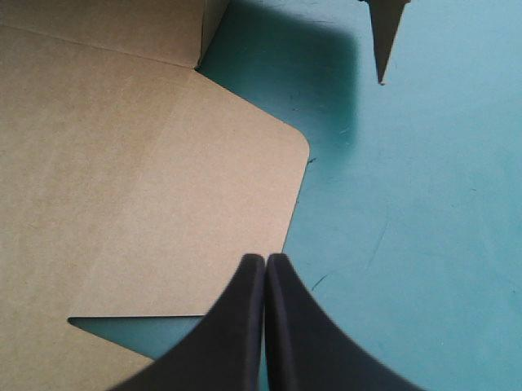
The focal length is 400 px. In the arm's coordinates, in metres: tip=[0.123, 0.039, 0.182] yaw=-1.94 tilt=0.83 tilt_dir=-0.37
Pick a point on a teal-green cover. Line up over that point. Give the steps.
Teal-green cover: pixel (424, 204)
Going straight down, the gripper lands at: (258, 324)
Error right in the image ≈ 0.099 m
Error up in the image ≈ 0.071 m
Image right, in the arm's axes = (cos(yaw), sin(yaw)) = (cos(-1.94), sin(-1.94)) = (-0.361, -0.933)
Image up, in the arm's axes = (-sin(yaw), cos(yaw)) = (0.933, -0.361)
Move = error right * image right + error up * image up = 0.099 * (-0.361, -0.933) + 0.071 * (0.933, -0.361) = (0.031, -0.118) m
Goal = tip + move = (0.123, 0.039) + (0.031, -0.118) = (0.154, -0.079) m
Length of the move = sqrt(0.031^2 + (-0.118)^2) = 0.122 m
Lined up to begin with (within 0.02 m)? 0.122 >= 0.02, so no
